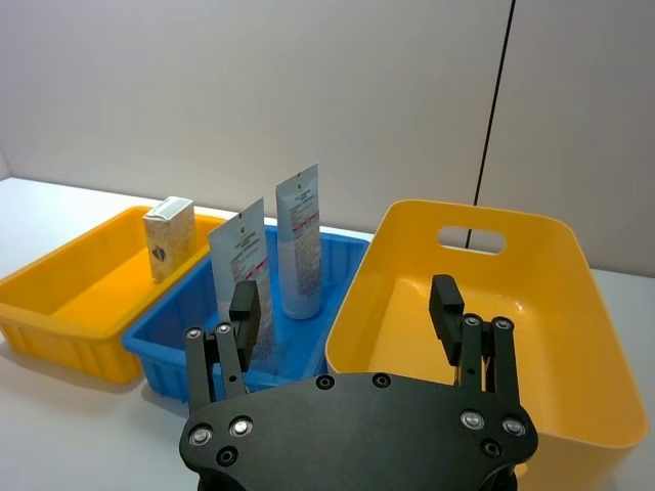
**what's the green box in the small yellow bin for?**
the box in the small yellow bin is mostly white, not green, and i can't tell what it's for.

**closest to cam between the surface at (x=315, y=144) and the flat white pack at (x=242, y=255)?**
the flat white pack at (x=242, y=255)

**what's the real distance the flat white pack at (x=242, y=255) to the surface at (x=73, y=390)
Measure in mm.**
227 millimetres

**Which of the surface at (x=431, y=121) and the surface at (x=213, y=175) is at the front, depth-wise?**
the surface at (x=431, y=121)

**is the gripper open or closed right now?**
it's open

**Measure how far the surface at (x=237, y=332) and the surface at (x=582, y=83) are from each other. Measure in mm.**
481 millimetres

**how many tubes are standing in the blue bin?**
two tubes

